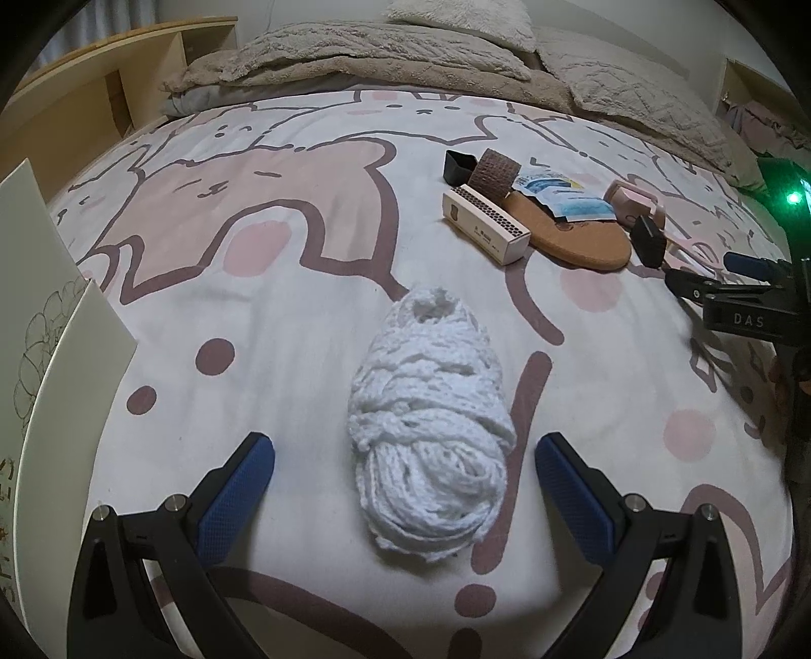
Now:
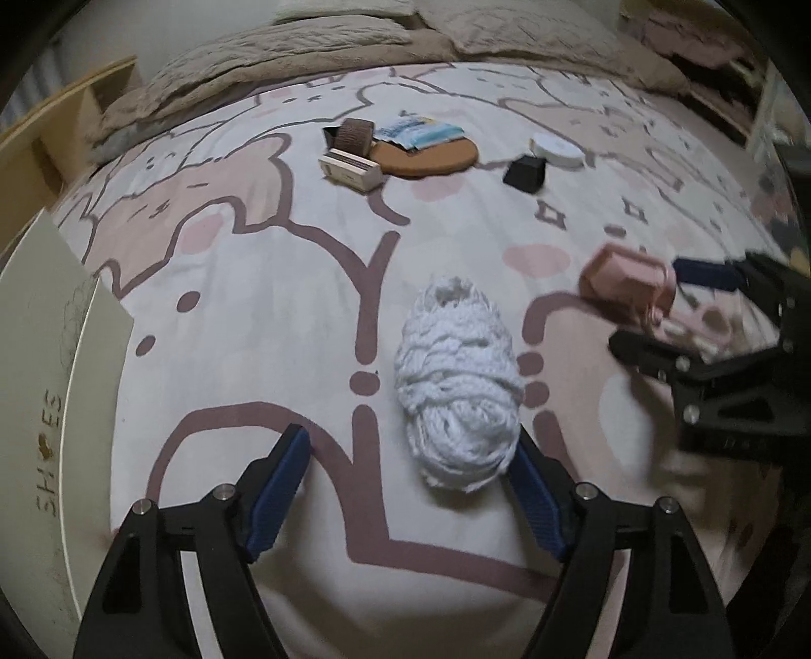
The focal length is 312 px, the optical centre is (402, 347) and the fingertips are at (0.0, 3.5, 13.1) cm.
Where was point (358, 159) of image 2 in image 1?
[501, 214]
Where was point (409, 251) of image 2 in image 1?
[566, 394]
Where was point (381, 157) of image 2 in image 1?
[523, 218]
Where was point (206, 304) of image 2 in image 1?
[243, 380]
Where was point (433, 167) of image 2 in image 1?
[588, 257]
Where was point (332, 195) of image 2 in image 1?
[453, 254]
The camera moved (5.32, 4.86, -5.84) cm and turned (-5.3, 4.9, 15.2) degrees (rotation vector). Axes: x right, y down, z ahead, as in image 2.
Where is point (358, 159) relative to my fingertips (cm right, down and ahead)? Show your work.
Same point in image 1: (501, 214)
Lens distortion: too large to triangulate
Estimated depth ≈ 21.0 cm
Right of the camera ≈ -3.4 cm
Down from the camera ≈ -14.7 cm
Offset = (right, down, depth) − fingertips = (-3.4, -14.7, 21.0) − (0.0, 3.5, 13.1) = (-3.4, -18.2, 7.9) cm
Between the fingers? no
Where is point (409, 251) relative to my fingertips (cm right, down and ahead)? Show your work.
Same point in image 1: (566, 394)
Lens distortion: too large to triangulate
Estimated depth ≈ 17.8 cm
Right of the camera ≈ 0.4 cm
Down from the camera ≈ -5.7 cm
Offset = (right, down, depth) − fingertips = (0.4, -5.7, 17.8) − (0.0, 3.5, 13.1) = (0.4, -9.2, 4.7) cm
Between the fingers? no
